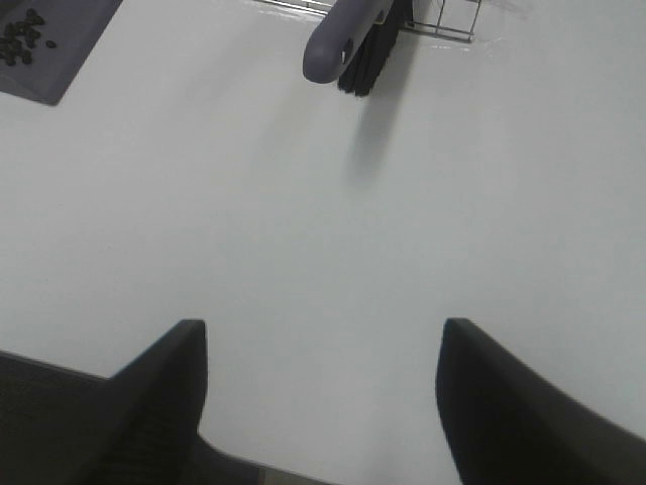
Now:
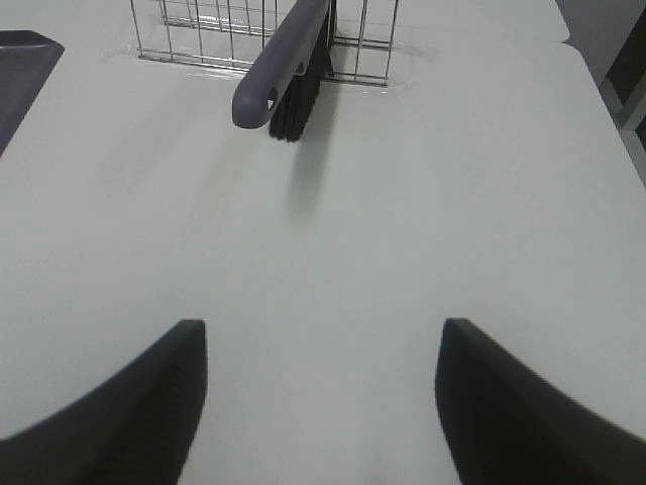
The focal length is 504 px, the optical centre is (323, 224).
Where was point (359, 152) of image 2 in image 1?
[432, 114]
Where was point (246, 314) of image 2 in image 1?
[295, 274]
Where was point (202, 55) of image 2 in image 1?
out of view
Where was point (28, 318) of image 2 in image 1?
[86, 250]
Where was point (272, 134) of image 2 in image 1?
[340, 87]
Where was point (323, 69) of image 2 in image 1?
[403, 17]
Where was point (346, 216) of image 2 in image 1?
[409, 183]
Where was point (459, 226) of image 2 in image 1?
[531, 208]
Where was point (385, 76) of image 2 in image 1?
[470, 31]
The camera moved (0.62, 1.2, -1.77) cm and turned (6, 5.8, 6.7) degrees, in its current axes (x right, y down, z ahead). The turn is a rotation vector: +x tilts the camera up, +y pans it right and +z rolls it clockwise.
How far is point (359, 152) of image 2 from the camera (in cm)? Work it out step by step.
Same point in image 1: (432, 114)
Lens distortion: small
Corrected for the turn = (432, 114) rotated by (-6, -5.8, -6.7) degrees = (368, 161)
Parallax in x = 368 − 359 = 9 px, too small to triangulate
Depth by eye ≈ 52.1 cm
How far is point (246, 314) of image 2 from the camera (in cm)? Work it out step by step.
Same point in image 1: (295, 274)
Lens distortion: small
Corrected for the turn = (295, 274) rotated by (-6, -5.8, -6.7) degrees = (252, 335)
Parallax in y = 335 − 314 = 21 px
Pixels from centre = 335 − 224 = 111 px
Depth = (focal length × move down − pixels from centre × move ahead) / parallax = (504 × 1.2 − 111 × (-1.77)) / 21 = (604.8 − (-196.47)) / 21 = 801.27 / 21 = 38.2 cm
